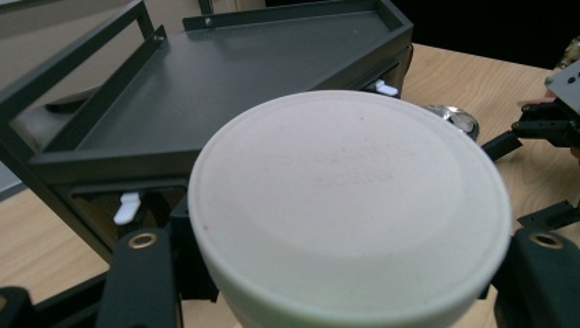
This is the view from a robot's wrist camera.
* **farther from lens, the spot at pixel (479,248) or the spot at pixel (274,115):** the spot at pixel (274,115)
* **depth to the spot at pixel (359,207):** 0.07 meters
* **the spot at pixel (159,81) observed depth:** 0.32 meters
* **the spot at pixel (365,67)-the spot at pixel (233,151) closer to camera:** the spot at pixel (233,151)
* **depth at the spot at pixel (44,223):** 0.35 meters
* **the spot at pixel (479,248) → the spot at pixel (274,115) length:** 0.06 meters
